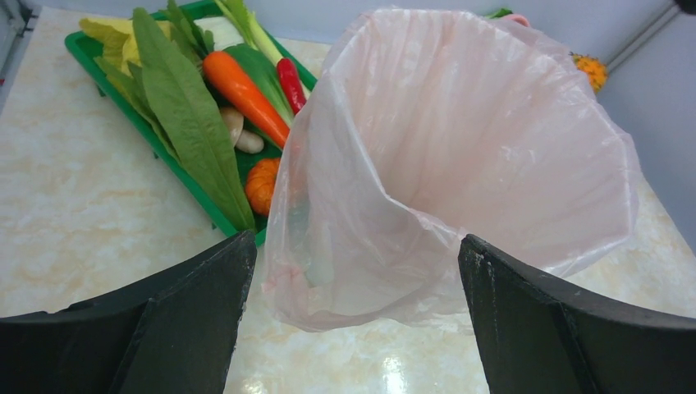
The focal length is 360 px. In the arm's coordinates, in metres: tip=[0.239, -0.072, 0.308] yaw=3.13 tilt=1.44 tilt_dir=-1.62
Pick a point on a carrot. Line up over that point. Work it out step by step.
Carrot: at (223, 71)
Where the gripper would land: (306, 314)
Error right in the image: about -0.114 m
Error up in the image: about 0.297 m
Image right, in the arm's axes = (cos(yaw), sin(yaw)) = (cos(3.13), sin(3.13)) = (-1.000, 0.012)
Image up, in the arm's axes = (-sin(yaw), cos(yaw)) = (-0.012, -1.000)
Move = error right * image right + error up * image up = -0.114 * (-1.000, 0.012) + 0.297 * (-0.012, -1.000) = (0.110, -0.298) m
New position = tip + move = (0.239, -0.072) + (0.110, -0.298) = (0.349, -0.370) m
Distance to move = sqrt(0.110^2 + (-0.298)^2) = 0.318 m
Lined up before the move (within 0.02 m)? 0.318 >= 0.02, so no
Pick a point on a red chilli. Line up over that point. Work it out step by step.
Red chilli: at (286, 69)
Where the gripper would land: (306, 314)
Error right in the image: about -0.042 m
Error up in the image: about 0.334 m
Image right, in the arm's axes = (cos(yaw), sin(yaw)) = (cos(3.13), sin(3.13)) = (-1.000, 0.012)
Image up, in the arm's axes = (-sin(yaw), cos(yaw)) = (-0.012, -1.000)
Move = error right * image right + error up * image up = -0.042 * (-1.000, 0.012) + 0.334 * (-0.012, -1.000) = (0.038, -0.335) m
New position = tip + move = (0.239, -0.072) + (0.038, -0.335) = (0.277, -0.407) m
Distance to move = sqrt(0.038^2 + (-0.335)^2) = 0.337 m
Lined up before the move (within 0.02 m)? 0.337 >= 0.02, so no
